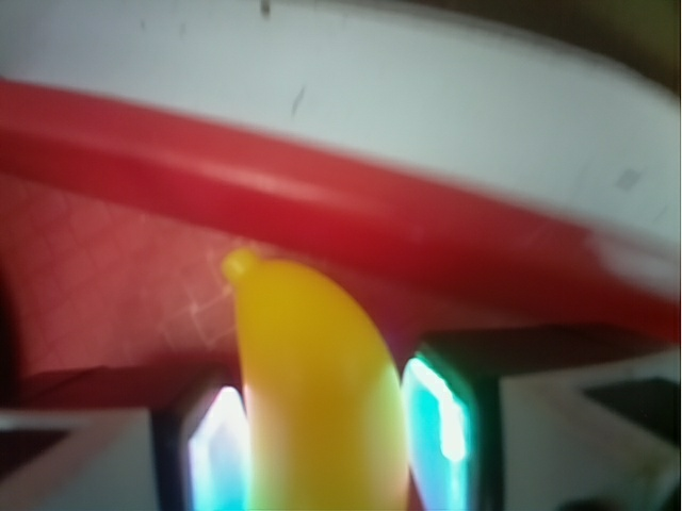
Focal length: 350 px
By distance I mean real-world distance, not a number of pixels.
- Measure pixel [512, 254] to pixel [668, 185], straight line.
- 57 millimeters.
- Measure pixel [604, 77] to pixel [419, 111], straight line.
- 51 millimeters.
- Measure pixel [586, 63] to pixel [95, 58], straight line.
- 128 millimeters.
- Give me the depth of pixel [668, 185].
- 79 millimeters.
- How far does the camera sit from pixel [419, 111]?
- 82 millimeters.
